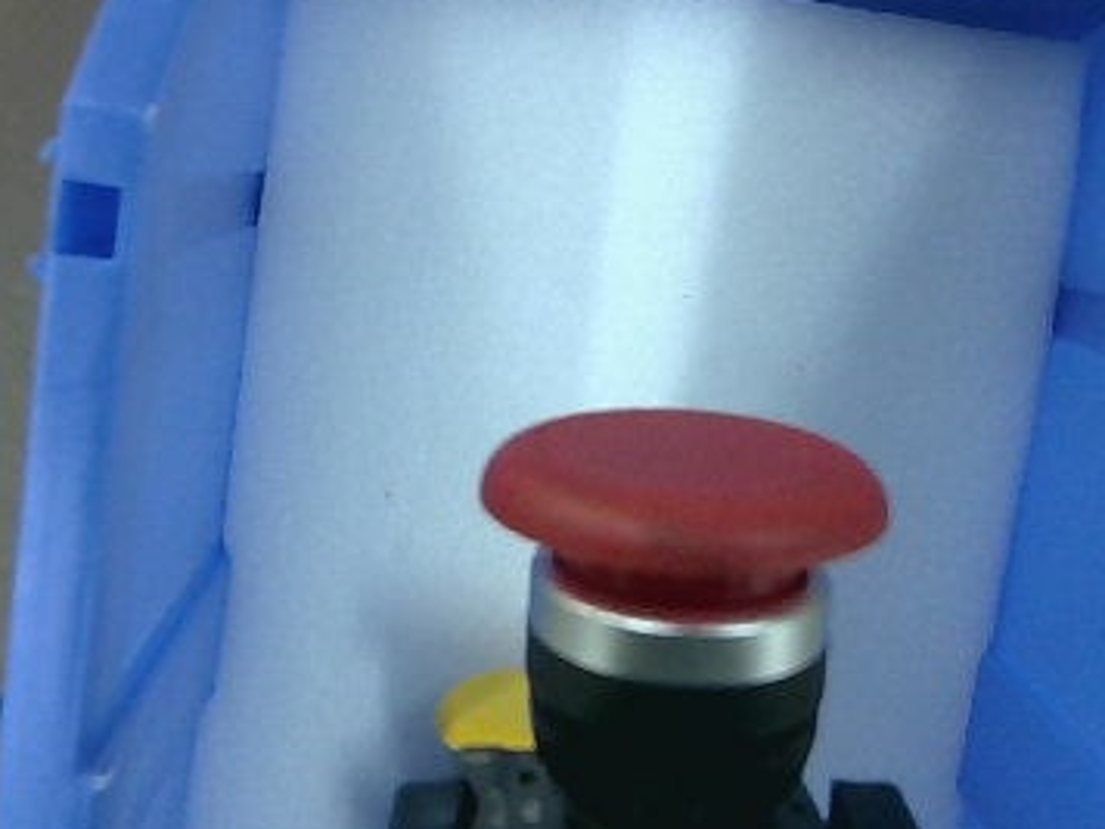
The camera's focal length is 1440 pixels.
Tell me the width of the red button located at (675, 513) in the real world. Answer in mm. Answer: It's about 41 mm across.
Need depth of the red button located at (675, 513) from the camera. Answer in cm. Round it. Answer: 14 cm.
